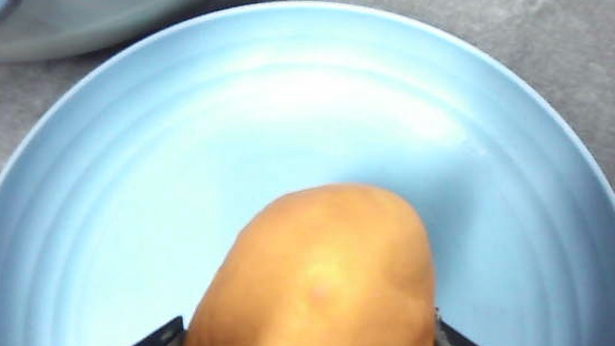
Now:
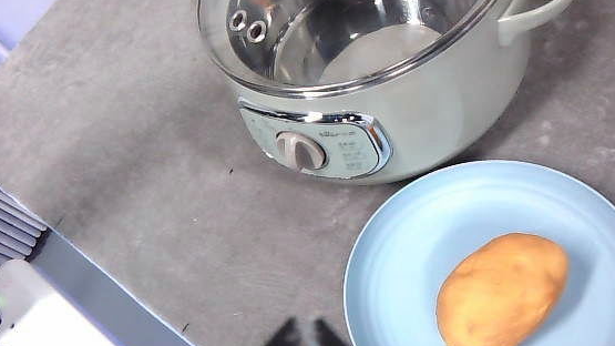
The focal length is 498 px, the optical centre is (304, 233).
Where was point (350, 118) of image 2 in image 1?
out of view
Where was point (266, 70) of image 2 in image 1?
out of view
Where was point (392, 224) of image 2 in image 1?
[84, 160]
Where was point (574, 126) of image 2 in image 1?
out of view
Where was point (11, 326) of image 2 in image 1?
out of view
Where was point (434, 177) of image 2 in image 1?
[171, 45]
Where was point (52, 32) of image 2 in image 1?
out of view
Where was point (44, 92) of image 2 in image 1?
out of view
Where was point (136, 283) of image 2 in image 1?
out of view
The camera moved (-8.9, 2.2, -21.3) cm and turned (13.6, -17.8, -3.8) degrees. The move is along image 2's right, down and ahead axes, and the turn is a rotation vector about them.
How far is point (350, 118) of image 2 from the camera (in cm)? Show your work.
Match in image 1: out of view, so can't triangulate
Depth by eye ~ 33.2 cm
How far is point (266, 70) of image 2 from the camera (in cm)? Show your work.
Match in image 1: out of view, so can't triangulate
Depth by eye ~ 43.9 cm
